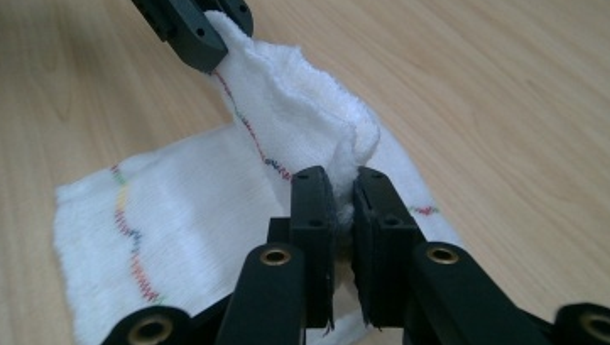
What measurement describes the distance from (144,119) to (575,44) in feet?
1.10

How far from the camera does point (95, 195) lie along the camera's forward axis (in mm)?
190

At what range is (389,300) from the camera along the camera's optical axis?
77 mm

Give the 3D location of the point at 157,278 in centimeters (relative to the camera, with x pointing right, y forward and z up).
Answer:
(-6.7, 16.7, -4.8)

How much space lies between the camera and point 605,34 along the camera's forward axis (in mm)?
308

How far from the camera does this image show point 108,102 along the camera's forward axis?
0.744ft

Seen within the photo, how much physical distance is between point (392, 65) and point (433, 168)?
0.09 metres

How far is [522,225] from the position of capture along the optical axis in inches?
7.73

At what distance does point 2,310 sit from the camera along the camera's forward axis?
156mm

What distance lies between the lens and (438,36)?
0.947ft

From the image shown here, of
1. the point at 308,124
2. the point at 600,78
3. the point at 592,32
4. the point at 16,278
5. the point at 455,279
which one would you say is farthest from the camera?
the point at 592,32

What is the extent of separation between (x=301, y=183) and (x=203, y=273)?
10.0 centimetres

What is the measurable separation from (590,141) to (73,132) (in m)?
0.32

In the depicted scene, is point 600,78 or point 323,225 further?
point 600,78

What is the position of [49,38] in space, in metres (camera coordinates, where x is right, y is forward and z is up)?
(-0.180, 0.258, 0.095)

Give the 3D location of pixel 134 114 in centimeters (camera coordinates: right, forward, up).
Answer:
(-10.3, 22.2, 3.5)

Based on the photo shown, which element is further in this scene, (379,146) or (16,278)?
(379,146)

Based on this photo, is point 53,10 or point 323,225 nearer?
point 323,225

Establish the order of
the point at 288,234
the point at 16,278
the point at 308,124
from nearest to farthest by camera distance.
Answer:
the point at 288,234 → the point at 308,124 → the point at 16,278

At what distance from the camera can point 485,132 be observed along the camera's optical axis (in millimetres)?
233

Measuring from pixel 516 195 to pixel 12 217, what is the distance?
265mm

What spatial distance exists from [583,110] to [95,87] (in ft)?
1.08

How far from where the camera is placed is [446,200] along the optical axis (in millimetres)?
202
